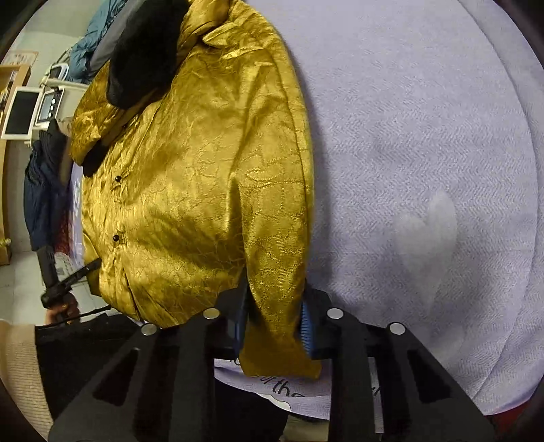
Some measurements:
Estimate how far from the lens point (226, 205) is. 12.2cm
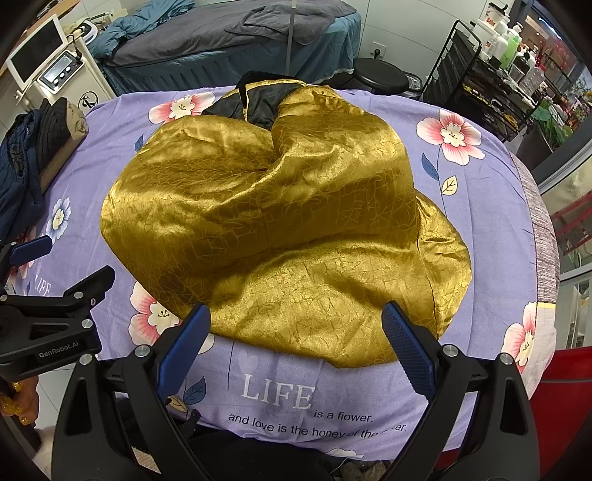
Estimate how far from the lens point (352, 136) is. 21.1cm
